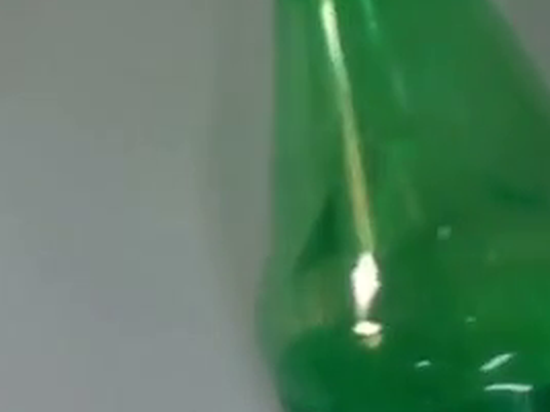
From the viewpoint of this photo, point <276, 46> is 21 centimeters away.
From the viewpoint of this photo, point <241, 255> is 22 centimeters away.
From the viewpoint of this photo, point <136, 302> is 22 centimeters away.
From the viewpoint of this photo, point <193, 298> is 22 centimeters away.
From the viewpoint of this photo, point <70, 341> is 21 centimeters away.
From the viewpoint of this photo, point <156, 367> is 22 centimeters away.
